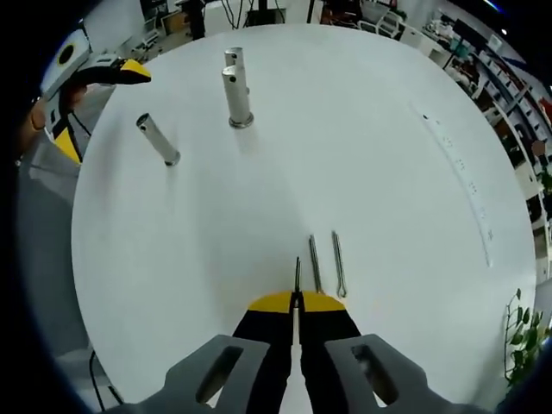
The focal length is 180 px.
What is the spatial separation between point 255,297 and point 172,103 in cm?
26.2

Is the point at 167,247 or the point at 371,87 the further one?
the point at 371,87

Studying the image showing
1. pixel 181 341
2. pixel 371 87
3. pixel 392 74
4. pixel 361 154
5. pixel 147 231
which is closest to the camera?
pixel 181 341

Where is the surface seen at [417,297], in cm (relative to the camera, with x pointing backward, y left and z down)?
(-12.5, -12.2, 8.2)

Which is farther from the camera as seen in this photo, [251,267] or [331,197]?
[331,197]

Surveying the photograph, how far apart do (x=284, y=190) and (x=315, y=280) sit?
7.6cm

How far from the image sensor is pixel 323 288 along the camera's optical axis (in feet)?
0.419

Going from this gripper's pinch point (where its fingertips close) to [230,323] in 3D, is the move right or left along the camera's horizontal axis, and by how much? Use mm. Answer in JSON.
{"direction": "left", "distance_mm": 47}

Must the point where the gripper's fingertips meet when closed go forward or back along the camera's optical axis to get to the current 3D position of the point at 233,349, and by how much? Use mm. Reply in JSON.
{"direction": "back", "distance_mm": 75}

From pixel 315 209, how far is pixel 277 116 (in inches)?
4.29

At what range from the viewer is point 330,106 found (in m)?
0.189

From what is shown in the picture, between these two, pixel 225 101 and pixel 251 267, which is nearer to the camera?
pixel 251 267

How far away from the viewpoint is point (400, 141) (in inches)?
7.12

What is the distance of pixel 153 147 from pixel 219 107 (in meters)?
0.092

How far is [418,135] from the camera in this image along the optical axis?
19.0 centimetres

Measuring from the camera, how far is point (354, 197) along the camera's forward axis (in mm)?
153

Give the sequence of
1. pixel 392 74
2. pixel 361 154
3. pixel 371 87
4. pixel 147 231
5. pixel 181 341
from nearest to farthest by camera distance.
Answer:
1. pixel 181 341
2. pixel 147 231
3. pixel 361 154
4. pixel 371 87
5. pixel 392 74

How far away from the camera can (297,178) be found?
155mm

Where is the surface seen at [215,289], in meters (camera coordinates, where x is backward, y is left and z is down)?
(-0.122, 0.055, 0.060)

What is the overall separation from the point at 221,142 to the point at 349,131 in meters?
0.135

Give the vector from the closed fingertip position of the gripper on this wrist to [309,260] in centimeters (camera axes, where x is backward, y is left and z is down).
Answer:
(-0.8, -1.2, -2.4)

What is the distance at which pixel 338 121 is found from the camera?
0.182 m

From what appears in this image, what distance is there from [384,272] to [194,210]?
0.169 meters

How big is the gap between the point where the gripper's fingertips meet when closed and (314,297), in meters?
0.033

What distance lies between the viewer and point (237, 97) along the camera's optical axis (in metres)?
0.137

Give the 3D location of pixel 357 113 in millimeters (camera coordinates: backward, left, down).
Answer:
(-189, -85, -119)

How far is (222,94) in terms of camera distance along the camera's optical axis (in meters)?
0.189
